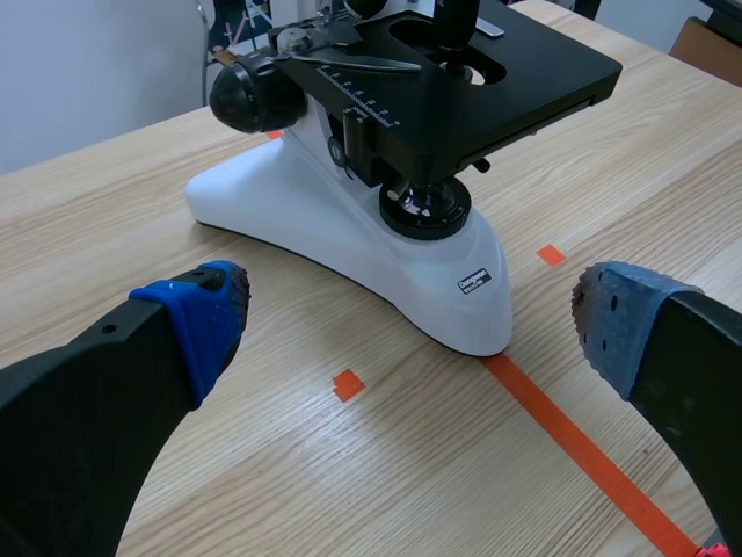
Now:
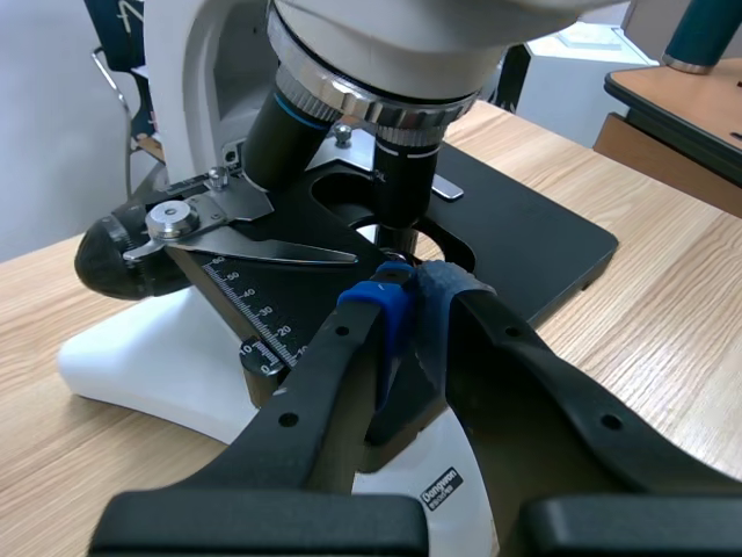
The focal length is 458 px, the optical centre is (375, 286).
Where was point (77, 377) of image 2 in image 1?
[201, 202]
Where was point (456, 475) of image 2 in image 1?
[486, 273]
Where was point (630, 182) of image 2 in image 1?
[690, 80]
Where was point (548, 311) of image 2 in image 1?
[556, 107]
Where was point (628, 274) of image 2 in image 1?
[669, 160]
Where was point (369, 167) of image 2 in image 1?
[431, 14]
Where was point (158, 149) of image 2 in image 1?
[233, 61]
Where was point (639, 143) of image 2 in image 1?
[717, 49]
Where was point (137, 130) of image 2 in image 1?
[213, 43]
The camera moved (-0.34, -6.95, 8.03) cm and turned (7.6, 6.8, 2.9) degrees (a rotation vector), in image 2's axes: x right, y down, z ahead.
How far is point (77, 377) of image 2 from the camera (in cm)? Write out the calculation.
In image 1: (201, 202)
Lens distortion: small
Without the rotation = (201, 202) rotated by (-7.6, -6.8, -2.9) degrees = (136, 271)
Shift in y = 271 − 377 = -106 px
Pixels from centre = 271 − 286 = -15 px
Depth = (focal length × move down − pixels from centre × move ahead) / shift = (458 × (-6.95) − (-15) × 8.03) / (-106) = (-3183.1 − (-120.45)) / (-106) = -3062.65 / (-106) = 28.9 cm
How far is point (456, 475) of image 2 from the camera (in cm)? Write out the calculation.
In image 1: (486, 273)
Lens distortion: small
Without the rotation = (486, 273) rotated by (-7.6, -6.8, -2.9) degrees = (431, 329)
Shift in y = 329 − 475 = -146 px
Pixels from centre = 329 − 286 = 43 px
Depth = (focal length × move down − pixels from centre × move ahead) / shift = (458 × (-6.95) − 43 × 8.03) / (-146) = (-3183.1 − 345.29) / (-146) = -3528.39 / (-146) = 24.2 cm
